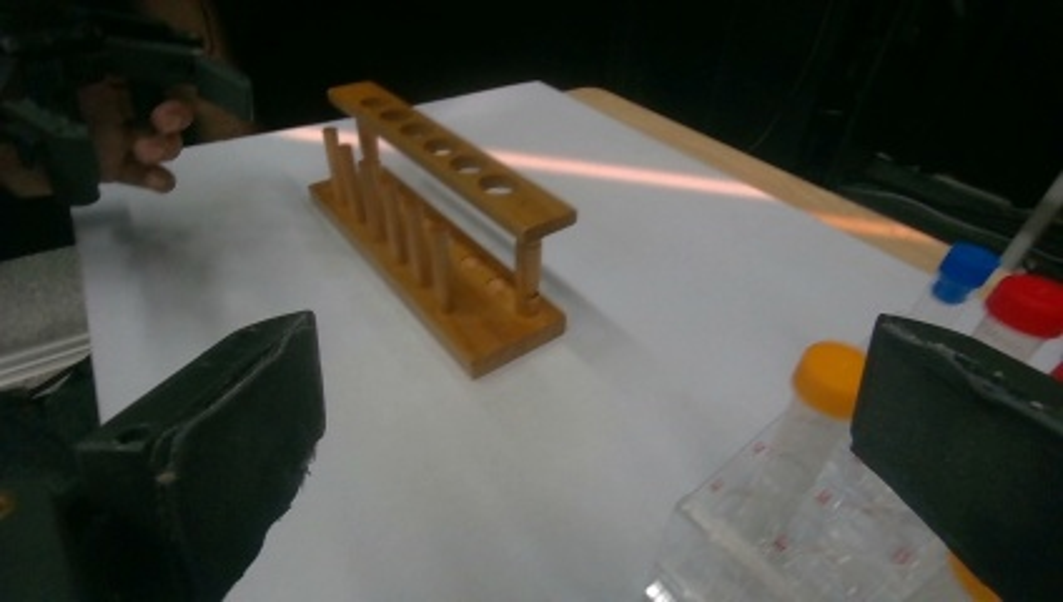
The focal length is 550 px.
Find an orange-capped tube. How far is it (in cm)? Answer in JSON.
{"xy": [828, 374], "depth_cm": 14.7}
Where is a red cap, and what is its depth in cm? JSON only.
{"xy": [1026, 307], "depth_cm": 16.7}
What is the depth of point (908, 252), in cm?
45.7
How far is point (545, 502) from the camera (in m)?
0.246
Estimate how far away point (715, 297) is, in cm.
36.7
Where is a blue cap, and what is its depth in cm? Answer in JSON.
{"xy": [968, 272], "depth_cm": 20.1}
